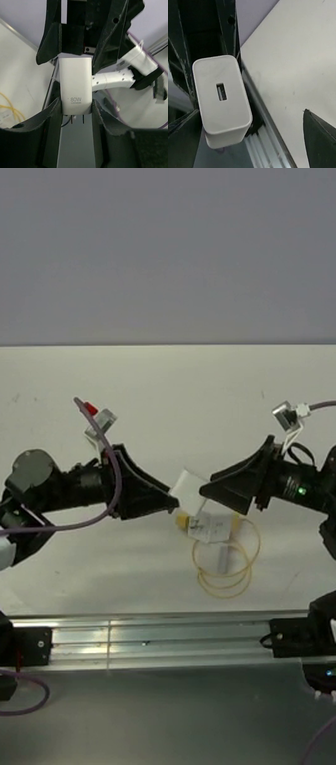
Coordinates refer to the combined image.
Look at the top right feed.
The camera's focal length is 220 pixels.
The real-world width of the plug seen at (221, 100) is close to 0.030 meters.
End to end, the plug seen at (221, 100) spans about 0.062 meters.
